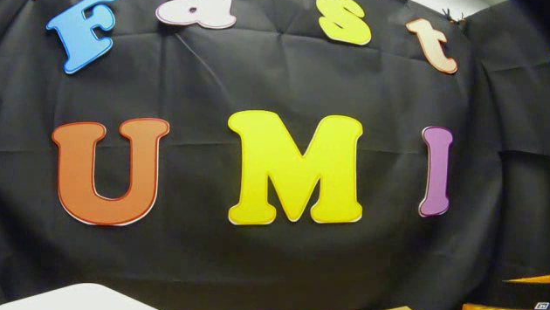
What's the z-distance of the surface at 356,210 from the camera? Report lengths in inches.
Roughly 27.3 in.
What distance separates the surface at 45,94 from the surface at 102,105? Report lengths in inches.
About 7.8 in apart.
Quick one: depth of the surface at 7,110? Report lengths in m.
It's about 0.525 m away.
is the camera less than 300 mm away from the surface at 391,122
No
